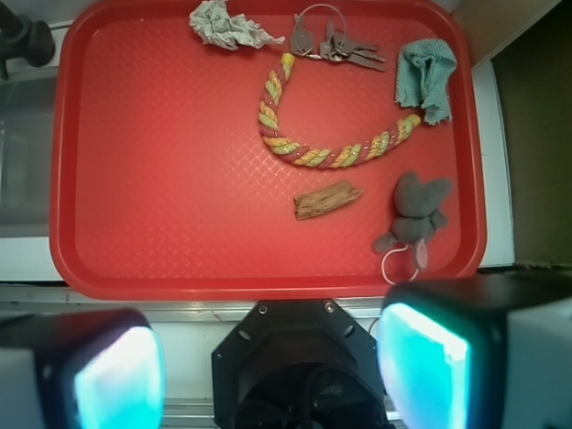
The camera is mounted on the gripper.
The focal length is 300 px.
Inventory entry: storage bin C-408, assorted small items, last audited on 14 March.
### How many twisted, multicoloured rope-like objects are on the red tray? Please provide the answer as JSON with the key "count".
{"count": 1}

### How much distance separates the camera from the white paper wad seen at (x=223, y=26)? Roughly is fine.
~287 millimeters.

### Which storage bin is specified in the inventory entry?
C-408

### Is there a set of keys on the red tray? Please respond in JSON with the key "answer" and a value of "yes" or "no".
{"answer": "yes"}

### How far is the spot at pixel (x=168, y=185) from me, looking through this camera? Roughly is fine.
~290 millimeters.

### How far away does the spot at pixel (x=438, y=192) sit from the point where this was shot? Roughly is fine.
~263 millimeters.

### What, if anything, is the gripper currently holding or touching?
Nothing

### what depth is the spot at pixel (x=302, y=107) at
Roughly is fine.
~302 millimeters.

